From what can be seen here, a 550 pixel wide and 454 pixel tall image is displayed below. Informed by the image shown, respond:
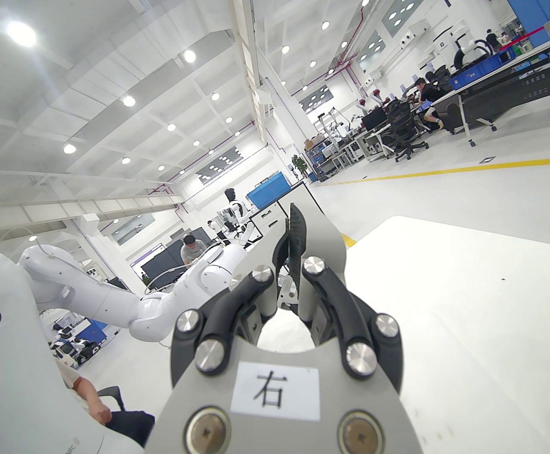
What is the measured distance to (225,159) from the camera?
6319 mm

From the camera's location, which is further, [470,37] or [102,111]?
[102,111]

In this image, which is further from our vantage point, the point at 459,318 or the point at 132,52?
the point at 132,52

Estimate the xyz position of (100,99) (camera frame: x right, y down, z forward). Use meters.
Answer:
(-2.606, -1.655, 2.785)

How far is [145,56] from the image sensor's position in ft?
8.701

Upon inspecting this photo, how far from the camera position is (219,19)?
111.51 inches

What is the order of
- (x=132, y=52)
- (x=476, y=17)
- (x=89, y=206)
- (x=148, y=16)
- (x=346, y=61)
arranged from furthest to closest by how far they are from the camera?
1. (x=346, y=61)
2. (x=89, y=206)
3. (x=476, y=17)
4. (x=132, y=52)
5. (x=148, y=16)

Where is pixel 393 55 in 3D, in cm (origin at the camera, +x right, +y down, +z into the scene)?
(296.3, -407.5, 511.3)

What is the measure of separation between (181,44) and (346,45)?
15.882ft

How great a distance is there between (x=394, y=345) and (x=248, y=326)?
5.1 cm

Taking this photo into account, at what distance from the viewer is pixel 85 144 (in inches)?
130.67

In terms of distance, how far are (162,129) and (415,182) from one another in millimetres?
4821

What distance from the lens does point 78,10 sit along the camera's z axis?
1.741 meters

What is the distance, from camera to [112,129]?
344.1 centimetres

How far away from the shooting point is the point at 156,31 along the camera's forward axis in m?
2.452

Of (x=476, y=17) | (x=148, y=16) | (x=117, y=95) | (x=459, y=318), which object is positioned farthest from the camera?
(x=476, y=17)

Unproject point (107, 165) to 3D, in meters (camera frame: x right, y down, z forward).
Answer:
(-3.647, -1.014, 4.147)

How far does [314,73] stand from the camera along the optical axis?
5865 mm

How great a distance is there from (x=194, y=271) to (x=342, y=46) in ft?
23.796

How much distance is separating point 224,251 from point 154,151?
5.442 meters

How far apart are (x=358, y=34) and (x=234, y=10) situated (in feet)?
13.240

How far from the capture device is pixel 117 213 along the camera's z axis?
5.062 meters
